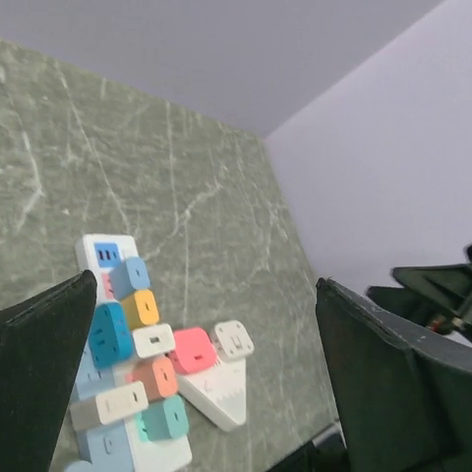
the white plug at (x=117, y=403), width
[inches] About 1 inch.
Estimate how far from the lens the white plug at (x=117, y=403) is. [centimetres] About 37 centimetres.
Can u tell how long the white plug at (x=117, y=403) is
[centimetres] About 8 centimetres.
